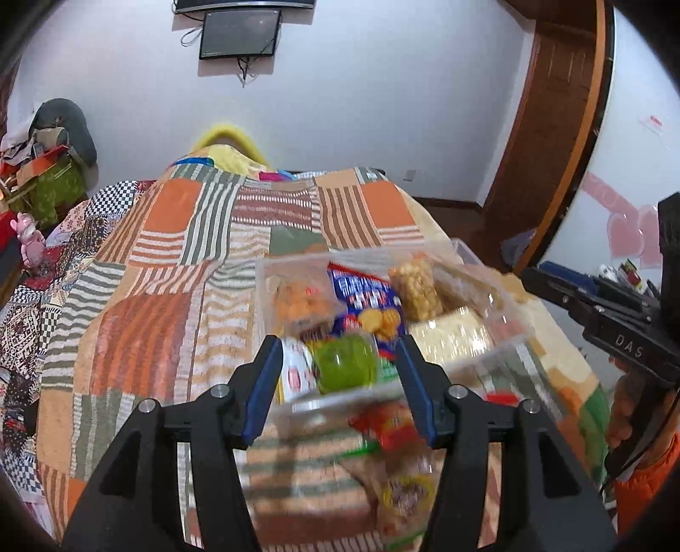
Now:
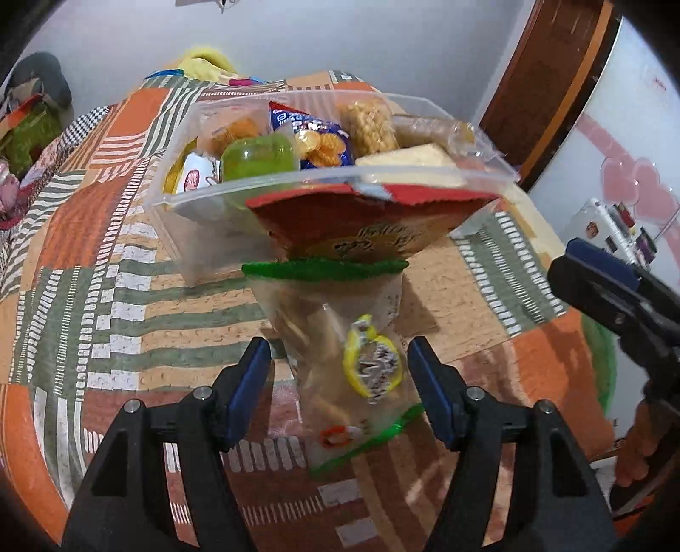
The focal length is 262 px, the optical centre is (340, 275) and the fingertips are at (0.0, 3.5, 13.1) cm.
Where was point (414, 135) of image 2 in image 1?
[454, 297]
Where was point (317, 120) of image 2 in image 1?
[375, 290]
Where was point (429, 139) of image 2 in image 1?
[467, 303]
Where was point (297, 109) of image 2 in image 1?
[353, 269]
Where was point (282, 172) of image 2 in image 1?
[370, 385]
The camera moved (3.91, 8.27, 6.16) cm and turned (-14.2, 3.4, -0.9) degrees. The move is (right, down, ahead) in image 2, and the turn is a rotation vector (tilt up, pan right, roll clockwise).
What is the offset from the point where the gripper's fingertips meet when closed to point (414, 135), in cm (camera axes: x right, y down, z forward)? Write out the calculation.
In image 1: (454, 297)
Lens distortion: too large to triangulate
Depth ≈ 20.4 cm
Right of the camera ≈ 6.6 cm
Down from the camera ≈ -12.5 cm
Offset = (right, down, depth) − fingertips = (6.6, -12.5, 20.4) − (0.0, 3.5, 13.1) = (6.6, -16.0, 7.3) cm
Would closing now pinch that exact spot? no
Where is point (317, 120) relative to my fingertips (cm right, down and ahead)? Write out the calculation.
In image 1: (375, 290)
Lens distortion: too large to triangulate
Depth ≈ 19.0 cm
Right of the camera ≈ -1.9 cm
Down from the camera ≈ -12.9 cm
Offset = (right, down, depth) − fingertips = (-1.9, -12.9, 19.0) − (0.0, 3.5, 13.1) = (-1.9, -16.4, 5.9) cm
Would closing now pinch that exact spot? no
